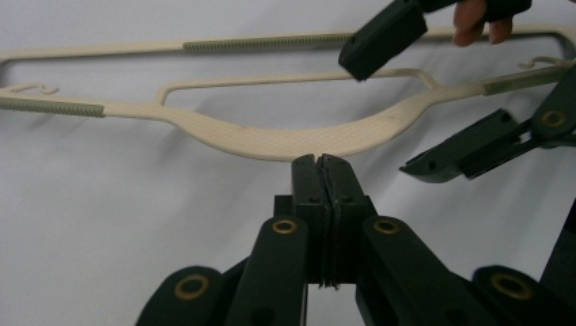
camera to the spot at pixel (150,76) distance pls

By my estimate, the spot at pixel (150,76) is 20.3 cm from the camera.

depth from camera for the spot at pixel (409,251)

The spot at pixel (409,251) lies at roughly 6.0 cm from the camera.

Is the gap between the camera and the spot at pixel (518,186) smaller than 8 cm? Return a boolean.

false

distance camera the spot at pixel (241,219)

The distance from the camera to the spot at pixel (241,219) is 16.5 cm.

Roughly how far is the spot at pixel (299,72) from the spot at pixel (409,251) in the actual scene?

The segment joining the spot at pixel (299,72) and the spot at pixel (409,251) has a length of 16.7 cm.

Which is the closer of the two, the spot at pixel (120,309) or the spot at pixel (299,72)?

In the depth comparison of the spot at pixel (120,309) and the spot at pixel (299,72), the closer one is the spot at pixel (120,309).

